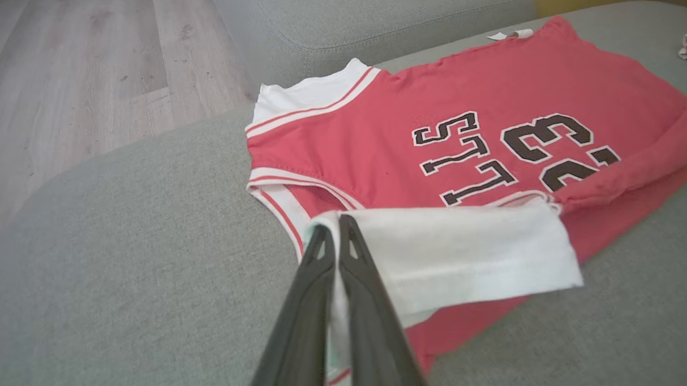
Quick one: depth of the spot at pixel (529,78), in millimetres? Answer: 290 mm.
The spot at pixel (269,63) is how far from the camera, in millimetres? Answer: 506 mm.
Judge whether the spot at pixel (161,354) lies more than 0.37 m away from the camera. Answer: No.
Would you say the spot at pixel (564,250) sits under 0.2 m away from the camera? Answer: Yes.
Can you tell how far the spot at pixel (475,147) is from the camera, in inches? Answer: 9.1 in.
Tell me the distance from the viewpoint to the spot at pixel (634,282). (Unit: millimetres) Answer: 174 mm.
